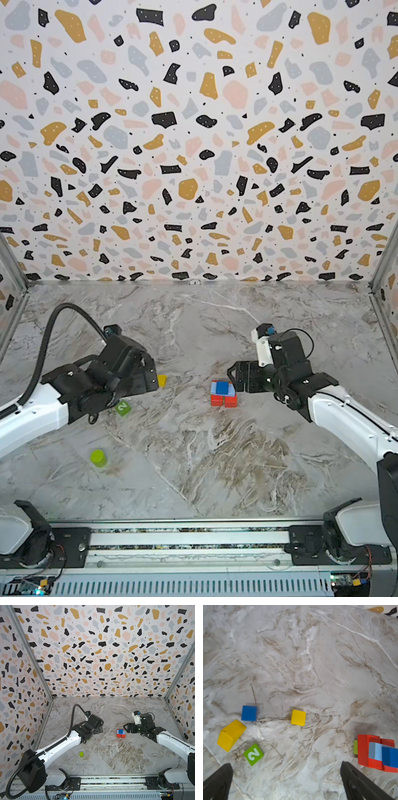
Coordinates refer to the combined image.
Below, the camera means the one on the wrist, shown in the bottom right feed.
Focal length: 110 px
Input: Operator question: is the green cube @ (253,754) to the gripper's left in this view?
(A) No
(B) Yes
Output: (B) Yes
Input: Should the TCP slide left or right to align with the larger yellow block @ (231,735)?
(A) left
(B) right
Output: (A) left
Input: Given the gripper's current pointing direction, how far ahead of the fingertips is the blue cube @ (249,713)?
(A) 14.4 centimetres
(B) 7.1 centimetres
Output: (A) 14.4 centimetres
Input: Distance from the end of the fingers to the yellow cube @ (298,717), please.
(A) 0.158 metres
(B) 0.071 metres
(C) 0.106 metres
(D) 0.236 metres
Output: (A) 0.158 metres
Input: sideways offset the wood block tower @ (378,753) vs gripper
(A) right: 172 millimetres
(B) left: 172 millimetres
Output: (A) right: 172 millimetres
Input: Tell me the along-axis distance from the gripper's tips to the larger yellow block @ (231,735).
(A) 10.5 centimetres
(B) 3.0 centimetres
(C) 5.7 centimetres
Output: (A) 10.5 centimetres
